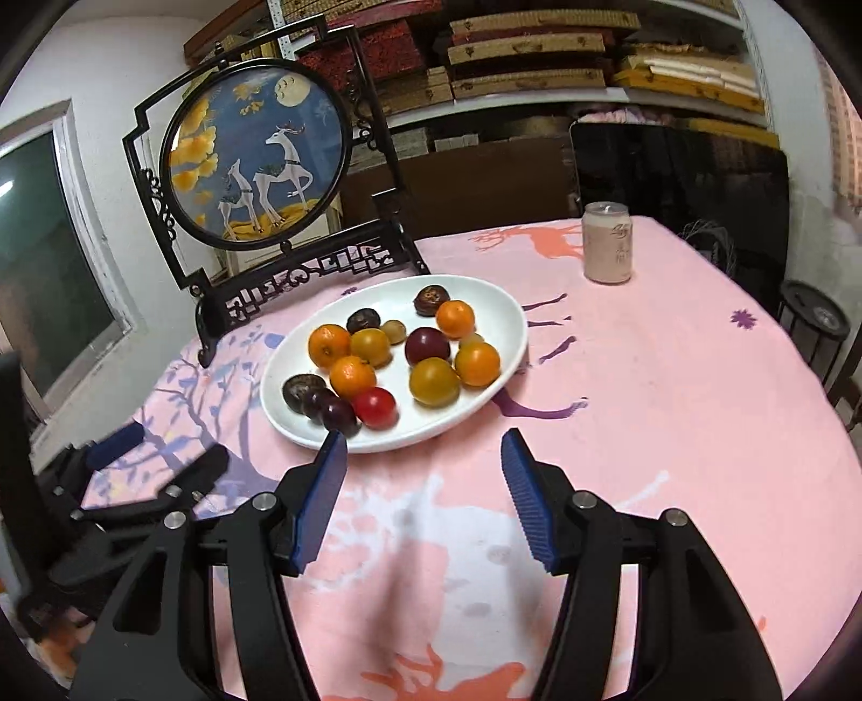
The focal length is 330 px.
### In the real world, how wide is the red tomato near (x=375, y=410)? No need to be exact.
3cm

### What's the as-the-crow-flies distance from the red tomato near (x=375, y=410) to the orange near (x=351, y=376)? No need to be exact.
4cm

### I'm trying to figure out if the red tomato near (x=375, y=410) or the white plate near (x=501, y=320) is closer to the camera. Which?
The red tomato

